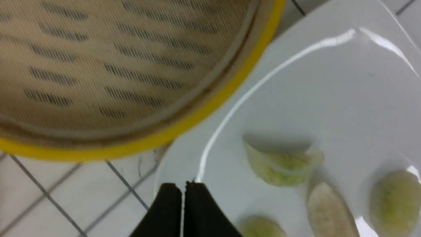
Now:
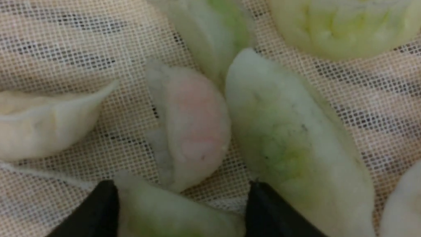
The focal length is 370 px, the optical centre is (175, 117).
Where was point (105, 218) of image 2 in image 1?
on the gripper
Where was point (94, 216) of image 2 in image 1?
on the gripper
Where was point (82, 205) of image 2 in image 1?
on the gripper
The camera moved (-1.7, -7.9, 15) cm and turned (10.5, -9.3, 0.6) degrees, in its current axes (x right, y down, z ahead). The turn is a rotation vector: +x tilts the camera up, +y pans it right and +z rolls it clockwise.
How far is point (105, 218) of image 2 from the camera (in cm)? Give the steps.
Same point in image 1: it moves with the camera, so can't triangulate
Depth ≈ 9.6 cm
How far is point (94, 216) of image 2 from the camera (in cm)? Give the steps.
Same point in image 1: it moves with the camera, so can't triangulate
Depth ≈ 9.1 cm
